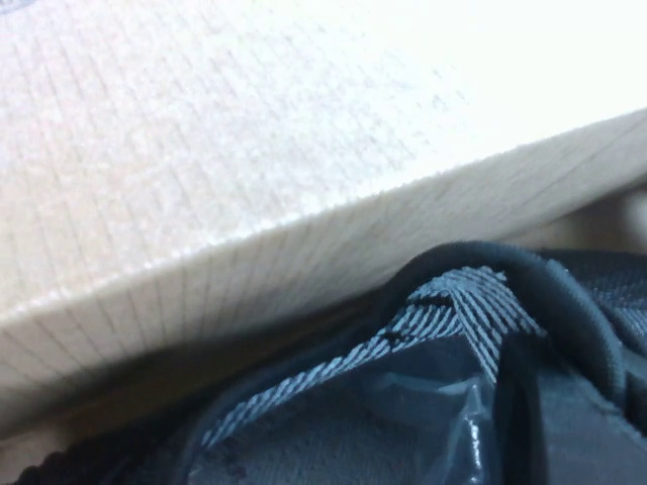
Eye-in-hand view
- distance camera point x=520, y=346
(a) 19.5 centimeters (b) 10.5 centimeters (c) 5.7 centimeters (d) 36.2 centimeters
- (b)
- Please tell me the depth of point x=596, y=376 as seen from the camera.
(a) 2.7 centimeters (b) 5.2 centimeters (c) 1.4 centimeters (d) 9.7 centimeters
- (d)
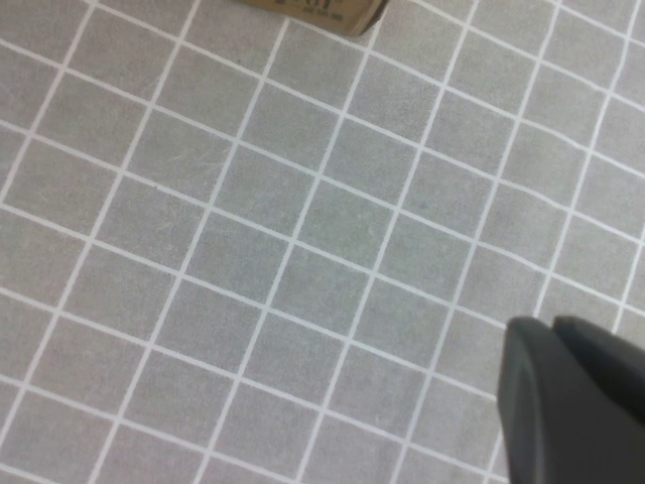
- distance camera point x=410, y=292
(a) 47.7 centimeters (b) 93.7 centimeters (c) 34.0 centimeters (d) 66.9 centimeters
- (c)
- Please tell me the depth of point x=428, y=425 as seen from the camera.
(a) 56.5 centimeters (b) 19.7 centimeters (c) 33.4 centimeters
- (c)
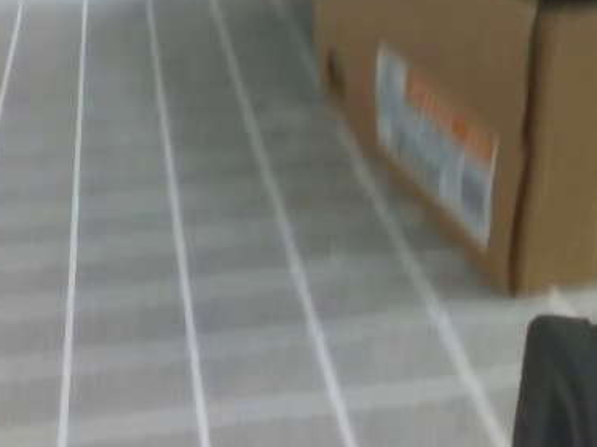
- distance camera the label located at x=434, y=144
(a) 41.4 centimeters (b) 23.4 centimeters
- (a)
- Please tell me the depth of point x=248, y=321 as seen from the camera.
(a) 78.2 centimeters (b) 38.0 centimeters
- (b)
